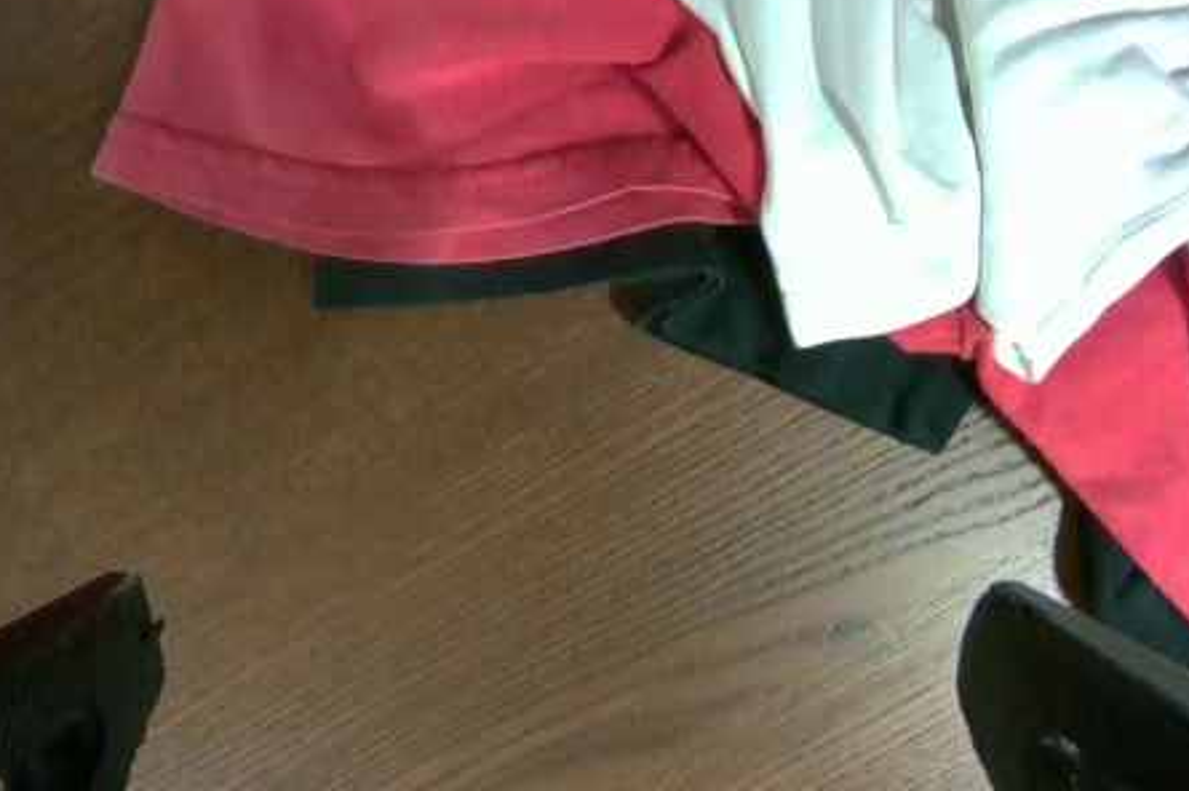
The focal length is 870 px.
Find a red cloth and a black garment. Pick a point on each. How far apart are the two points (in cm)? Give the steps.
Red cloth: at (434, 92), depth ≈ 19.6 cm
Black garment: at (693, 273), depth ≈ 19.1 cm
Gap across the image ≈ 7.1 cm
Depth gap = 19.6 − 19.1 = 0.5 cm
Total distance = √(gap across the image² + depth gap²) = √(7.1² + 0.5²) = 7.1 cm
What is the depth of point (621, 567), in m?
0.210
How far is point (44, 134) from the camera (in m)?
0.204
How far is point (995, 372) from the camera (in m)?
0.194
